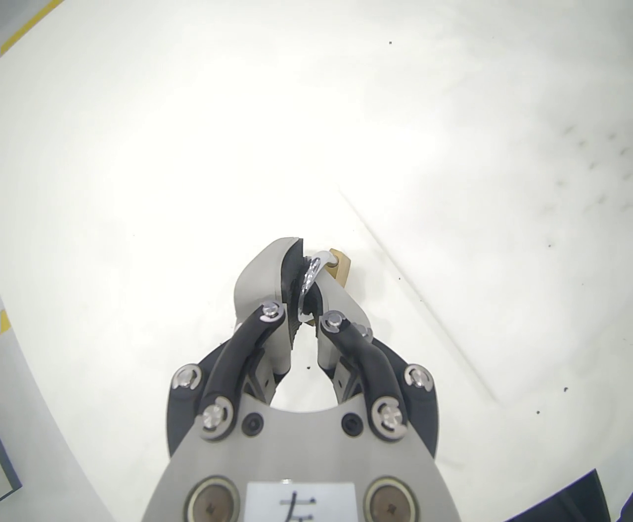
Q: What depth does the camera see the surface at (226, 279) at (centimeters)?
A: It's roughly 18.0 cm from the lens.
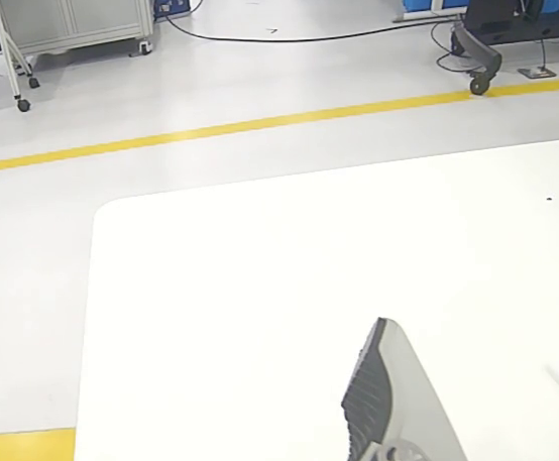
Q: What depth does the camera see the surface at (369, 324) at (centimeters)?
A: It's roughly 38.4 cm from the lens.
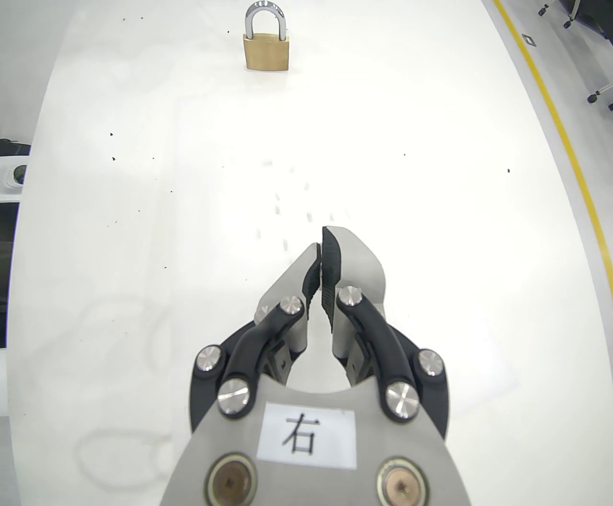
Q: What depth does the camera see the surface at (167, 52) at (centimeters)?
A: It's roughly 24.4 cm from the lens.
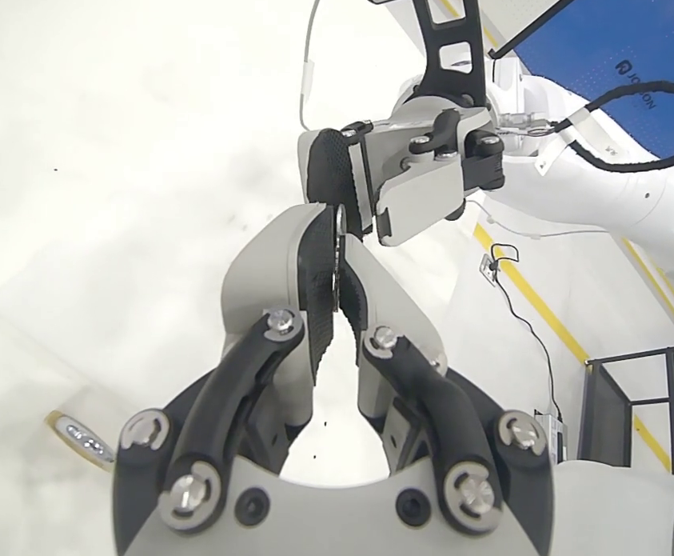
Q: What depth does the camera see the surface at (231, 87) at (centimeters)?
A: It's roughly 36.3 cm from the lens.
